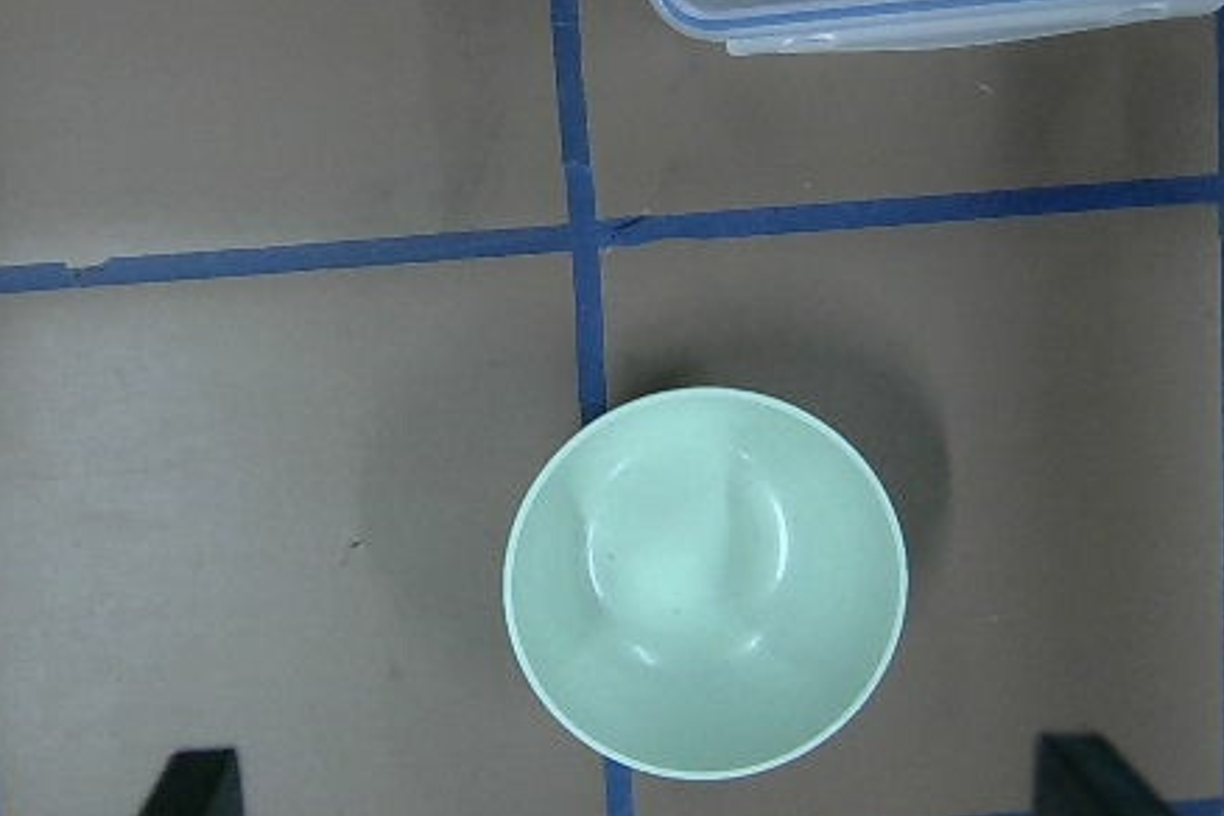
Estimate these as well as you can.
- How wide must the gripper open to fit around the green bowl, in mm? Tell me briefly.
- Around 135 mm, I'd say.
- What distance separates the green bowl from the camera, in mm? Answer in a sentence.
- The camera is 482 mm from the green bowl.
